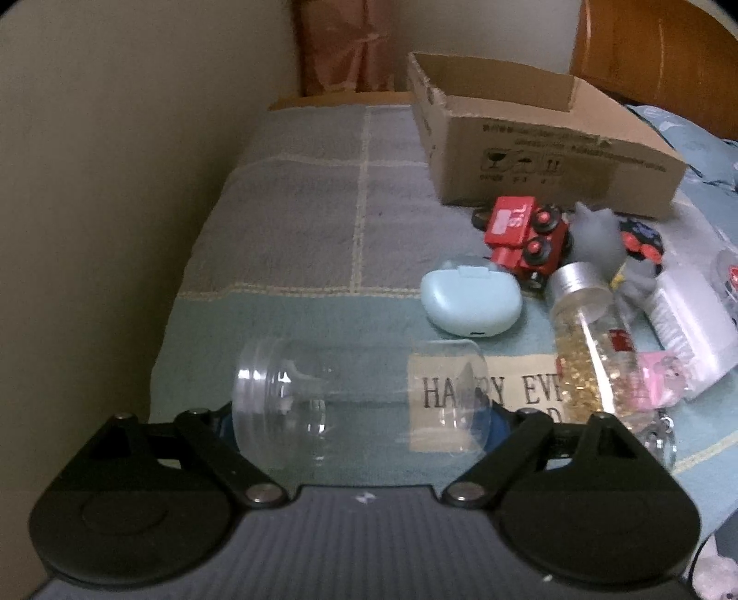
Q: Is pixel (563, 204) nearer to the camera than the pale blue case near (471, 300), or the other way round?
A: pale blue case near (471, 300)
Q: distance from camera to the wall near (116, 162)? Report lengths in m.
A: 0.198
Q: Depth to the red toy train near (521, 236), please. Report lengths in m.
A: 0.183
Q: distance from camera to the checked blue-grey blanket near (300, 208)? Report lengths in m.
A: 0.249
Q: From where this photo was taken, how far away is the open cardboard box near (554, 153)? Report lengths in m.
A: 0.203
Q: Would you say pixel (122, 213) sits under 0.13 meters away from the camera?
A: Nope.
Q: Pick the farther one: pixel (333, 190) or pixel (271, 319).
A: pixel (333, 190)
